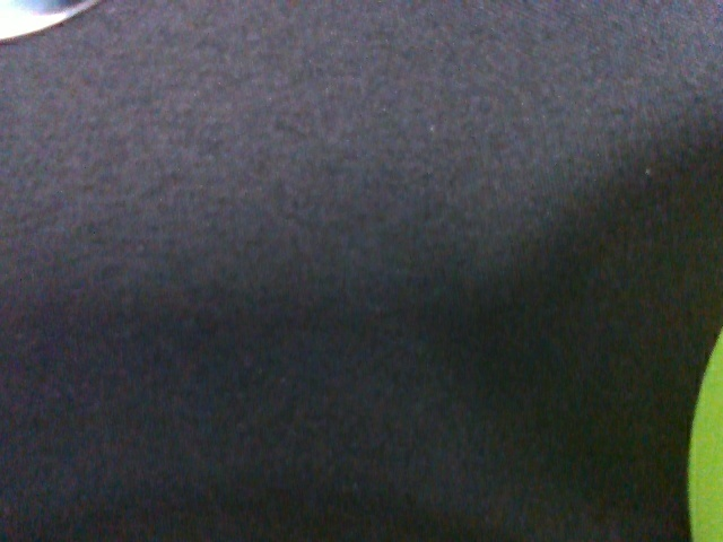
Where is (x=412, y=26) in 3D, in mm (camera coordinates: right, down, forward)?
(8, -37, 104)

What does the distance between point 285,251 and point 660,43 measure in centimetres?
6.4

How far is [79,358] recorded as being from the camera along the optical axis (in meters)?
0.104

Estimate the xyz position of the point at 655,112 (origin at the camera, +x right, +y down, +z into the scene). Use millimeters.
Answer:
(44, -24, 103)

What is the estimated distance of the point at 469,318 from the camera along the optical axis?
0.104m

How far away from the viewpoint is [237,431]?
0.104 m

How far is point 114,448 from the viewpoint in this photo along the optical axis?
0.104 m

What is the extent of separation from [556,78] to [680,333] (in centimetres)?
4.2

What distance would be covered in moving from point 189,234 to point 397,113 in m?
0.036

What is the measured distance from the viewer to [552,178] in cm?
10.4

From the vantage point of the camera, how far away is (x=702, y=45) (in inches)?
4.06

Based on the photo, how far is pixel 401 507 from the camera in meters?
0.104

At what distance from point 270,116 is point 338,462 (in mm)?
53

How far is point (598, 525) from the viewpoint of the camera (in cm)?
10.4

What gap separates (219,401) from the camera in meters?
0.104

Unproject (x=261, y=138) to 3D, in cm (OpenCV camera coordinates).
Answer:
(-1.5, -2.0, 10.4)
